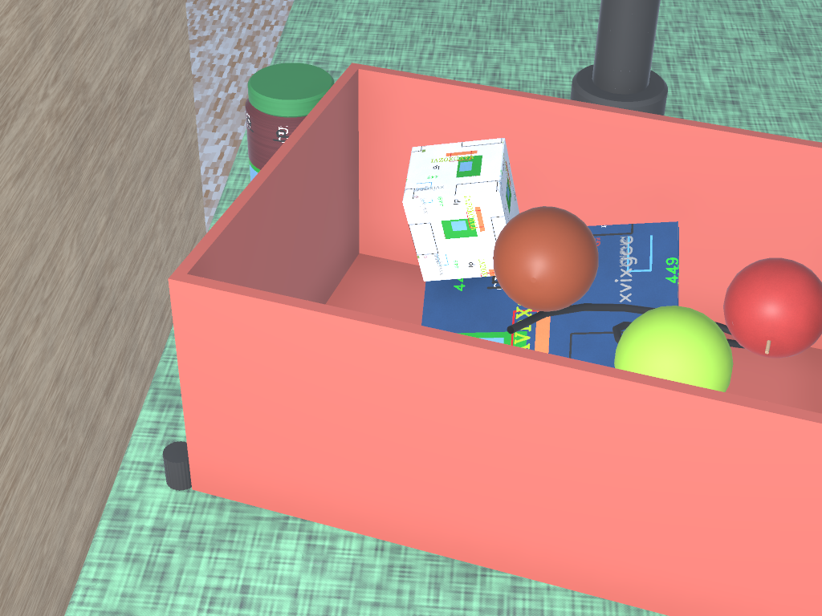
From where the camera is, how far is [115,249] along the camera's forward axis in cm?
200.4

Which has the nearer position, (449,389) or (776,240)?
(449,389)

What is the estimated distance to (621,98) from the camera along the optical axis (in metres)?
1.233

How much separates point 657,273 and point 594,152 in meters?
0.106

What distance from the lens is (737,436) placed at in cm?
68.3

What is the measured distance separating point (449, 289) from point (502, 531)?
8.69 inches

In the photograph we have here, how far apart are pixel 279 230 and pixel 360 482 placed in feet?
0.630

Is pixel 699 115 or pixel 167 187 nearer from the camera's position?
pixel 699 115

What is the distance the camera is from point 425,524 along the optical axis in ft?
2.622

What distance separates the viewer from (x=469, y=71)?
4.428ft

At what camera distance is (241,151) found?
3.963ft

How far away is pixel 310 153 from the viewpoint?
0.912 m

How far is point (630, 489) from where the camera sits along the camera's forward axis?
0.729 meters

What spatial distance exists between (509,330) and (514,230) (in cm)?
6.2

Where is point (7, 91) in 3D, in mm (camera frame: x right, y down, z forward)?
(-471, -254, 1519)

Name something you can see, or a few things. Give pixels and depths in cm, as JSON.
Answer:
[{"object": "cap", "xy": [177, 466], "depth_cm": 83.9}, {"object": "box", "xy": [458, 206], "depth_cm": 88.0}]

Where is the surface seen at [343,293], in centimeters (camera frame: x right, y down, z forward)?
(-5.4, -1.1, 102.6)
